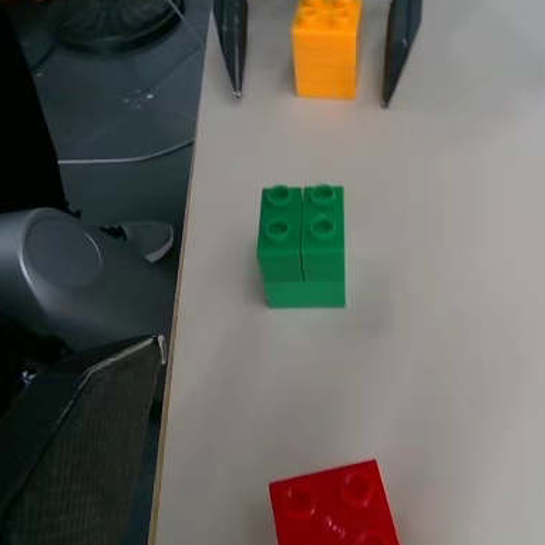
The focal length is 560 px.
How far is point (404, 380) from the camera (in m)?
0.204
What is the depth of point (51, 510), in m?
0.061
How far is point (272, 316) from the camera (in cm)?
22.1
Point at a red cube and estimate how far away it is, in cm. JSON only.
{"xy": [336, 527], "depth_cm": 14.6}
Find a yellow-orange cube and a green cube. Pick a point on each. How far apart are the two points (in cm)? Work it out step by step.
Yellow-orange cube: at (329, 41), depth ≈ 25.9 cm
Green cube: at (309, 244), depth ≈ 19.3 cm
Gap across the image ≈ 10.3 cm
Depth gap = 25.9 − 19.3 = 6.6 cm
Straight-line distance = √(gap across the image² + depth gap²) = √(10.3² + 6.6²) = 12.2 cm
